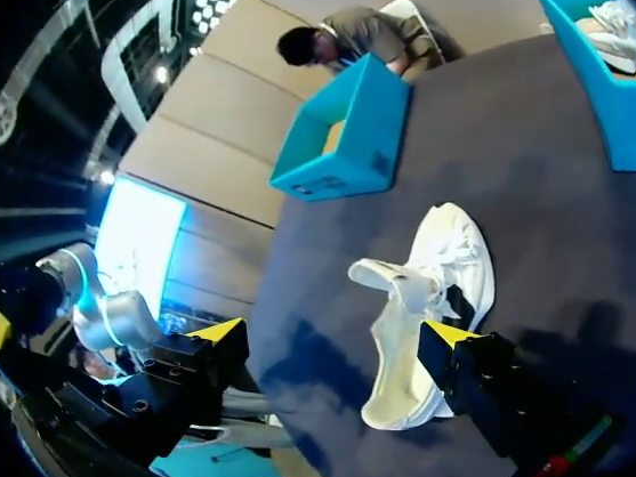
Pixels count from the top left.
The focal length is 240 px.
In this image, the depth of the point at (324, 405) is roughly 411 millimeters.
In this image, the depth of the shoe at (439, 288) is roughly 212 millimeters.
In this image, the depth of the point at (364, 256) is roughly 463 millimeters.
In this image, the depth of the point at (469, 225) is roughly 246 millimeters.
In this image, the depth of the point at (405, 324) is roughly 255 millimeters.
